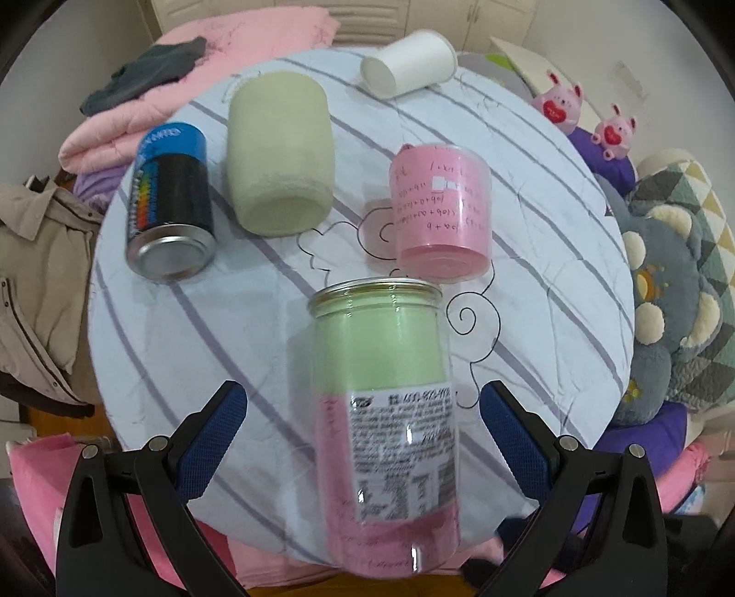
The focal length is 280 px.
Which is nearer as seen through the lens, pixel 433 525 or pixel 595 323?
pixel 433 525

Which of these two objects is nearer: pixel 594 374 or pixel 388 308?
pixel 388 308

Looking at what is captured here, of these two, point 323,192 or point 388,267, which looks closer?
point 323,192

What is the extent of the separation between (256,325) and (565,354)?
216 millimetres

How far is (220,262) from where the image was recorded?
177 mm

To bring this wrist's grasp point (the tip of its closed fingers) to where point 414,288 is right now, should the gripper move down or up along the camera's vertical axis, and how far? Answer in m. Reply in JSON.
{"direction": "up", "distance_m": 0.040}

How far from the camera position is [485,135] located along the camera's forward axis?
0.228 m

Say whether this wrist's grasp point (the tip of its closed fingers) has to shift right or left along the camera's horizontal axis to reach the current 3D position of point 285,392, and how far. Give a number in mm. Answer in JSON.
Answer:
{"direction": "left", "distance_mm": 43}

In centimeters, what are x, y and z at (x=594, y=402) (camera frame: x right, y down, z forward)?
(18.5, 8.0, 15.7)

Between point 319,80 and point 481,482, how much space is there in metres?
0.395

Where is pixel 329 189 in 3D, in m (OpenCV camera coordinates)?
(-0.019, -0.066, 0.157)

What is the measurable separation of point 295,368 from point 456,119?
0.271 metres

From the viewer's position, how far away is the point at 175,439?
0.065m

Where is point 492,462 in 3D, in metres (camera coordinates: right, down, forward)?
(0.083, 0.102, 0.145)

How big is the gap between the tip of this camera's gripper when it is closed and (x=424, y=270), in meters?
0.071

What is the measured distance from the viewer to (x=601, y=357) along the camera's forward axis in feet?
0.548

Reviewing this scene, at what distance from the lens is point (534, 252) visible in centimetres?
19.0

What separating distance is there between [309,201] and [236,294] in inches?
2.98

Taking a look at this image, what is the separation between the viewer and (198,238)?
0.474ft

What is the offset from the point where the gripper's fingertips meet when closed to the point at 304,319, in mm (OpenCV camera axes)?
(-34, -24, 37)

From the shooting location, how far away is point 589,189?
22.1cm

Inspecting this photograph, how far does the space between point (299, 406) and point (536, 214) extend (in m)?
0.235

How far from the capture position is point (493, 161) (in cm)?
21.7

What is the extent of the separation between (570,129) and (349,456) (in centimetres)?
71.8

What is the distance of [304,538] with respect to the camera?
127 millimetres

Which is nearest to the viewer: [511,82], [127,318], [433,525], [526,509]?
[433,525]

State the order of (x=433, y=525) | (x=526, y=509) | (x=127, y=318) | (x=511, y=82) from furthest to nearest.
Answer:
(x=511, y=82)
(x=127, y=318)
(x=526, y=509)
(x=433, y=525)
